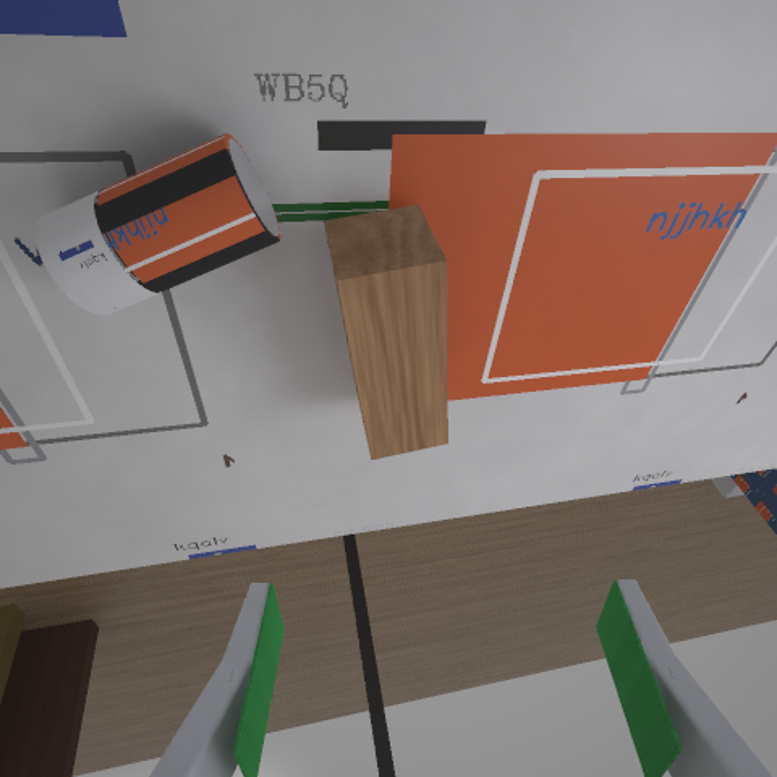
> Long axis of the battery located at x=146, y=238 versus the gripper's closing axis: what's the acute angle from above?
18 degrees
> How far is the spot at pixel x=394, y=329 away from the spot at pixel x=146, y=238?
0.08m
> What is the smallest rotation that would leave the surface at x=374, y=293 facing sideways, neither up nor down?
90 degrees
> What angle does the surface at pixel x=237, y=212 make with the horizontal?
9 degrees
